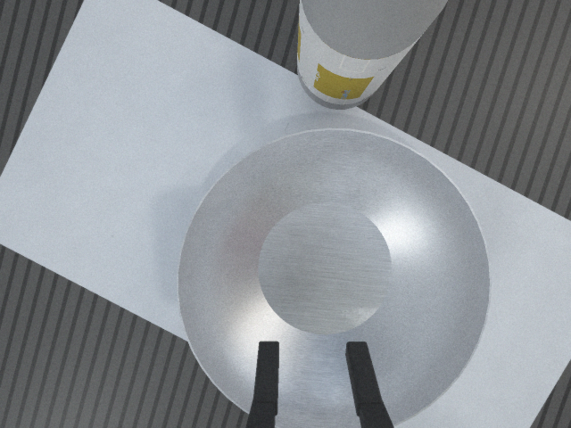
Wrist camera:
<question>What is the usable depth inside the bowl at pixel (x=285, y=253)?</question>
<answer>~5.0cm</answer>
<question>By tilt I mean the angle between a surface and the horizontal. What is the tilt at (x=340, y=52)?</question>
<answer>~89 degrees</answer>
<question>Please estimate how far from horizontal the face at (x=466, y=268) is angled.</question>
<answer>~58 degrees</answer>
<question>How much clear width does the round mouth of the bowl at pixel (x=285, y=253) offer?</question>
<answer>~18.6cm</answer>
